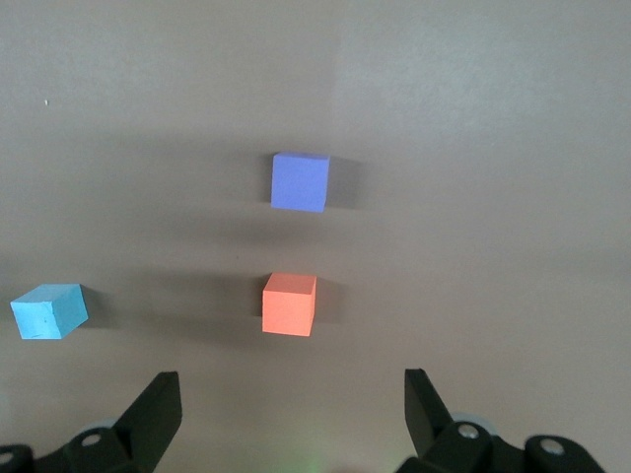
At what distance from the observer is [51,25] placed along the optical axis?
0.46 metres

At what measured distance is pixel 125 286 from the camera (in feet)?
1.86

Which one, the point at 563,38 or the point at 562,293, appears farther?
the point at 562,293

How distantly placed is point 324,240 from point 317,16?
26.8cm

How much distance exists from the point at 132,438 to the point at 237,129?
41.6 cm

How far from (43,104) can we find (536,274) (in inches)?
26.78

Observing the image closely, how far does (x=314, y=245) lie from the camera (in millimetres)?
516

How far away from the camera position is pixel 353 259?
1.695 ft

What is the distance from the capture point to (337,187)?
48.8 centimetres

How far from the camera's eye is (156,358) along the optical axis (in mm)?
602

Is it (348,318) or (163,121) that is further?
(348,318)

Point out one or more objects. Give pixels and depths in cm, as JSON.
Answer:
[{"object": "purple block", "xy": [301, 182], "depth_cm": 42.7}, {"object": "orange block", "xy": [289, 304], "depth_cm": 48.2}]

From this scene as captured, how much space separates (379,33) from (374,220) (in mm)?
218

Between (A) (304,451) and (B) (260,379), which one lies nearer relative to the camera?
(B) (260,379)

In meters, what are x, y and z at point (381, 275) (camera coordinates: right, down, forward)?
(0.086, 0.051, 0.520)

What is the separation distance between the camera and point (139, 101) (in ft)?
1.57

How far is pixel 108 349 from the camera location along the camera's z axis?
0.61m

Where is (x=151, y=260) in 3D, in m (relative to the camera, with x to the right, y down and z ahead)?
(-0.240, 0.033, 0.547)
